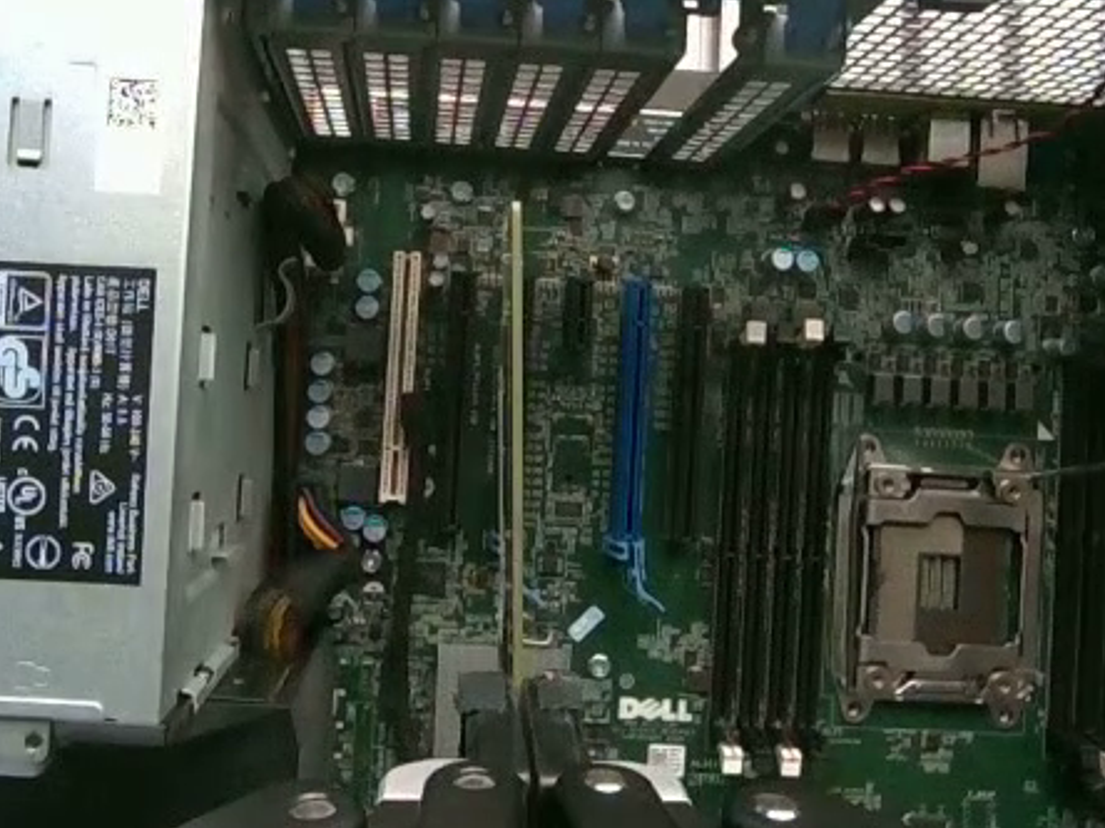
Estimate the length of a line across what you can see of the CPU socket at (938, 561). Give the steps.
Real size: about 8.3 cm
Opposite edges: (934, 702), (942, 471)
Size in pixels = sqrt((942 - 934)^2 + (702 - 471)^2) = 231 px
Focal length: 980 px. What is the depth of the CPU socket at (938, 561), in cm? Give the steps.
Distance = focal length * real size / size in pixels = 980 * 8.3 / 231 = 35.2 cm
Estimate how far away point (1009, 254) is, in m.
0.358
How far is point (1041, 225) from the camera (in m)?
0.359
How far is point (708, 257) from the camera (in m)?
0.353
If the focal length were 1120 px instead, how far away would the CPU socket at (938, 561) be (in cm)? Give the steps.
Distance = focal length * real size / size in pixels = 1120 * 8.3 / 231 = 40.2 cm
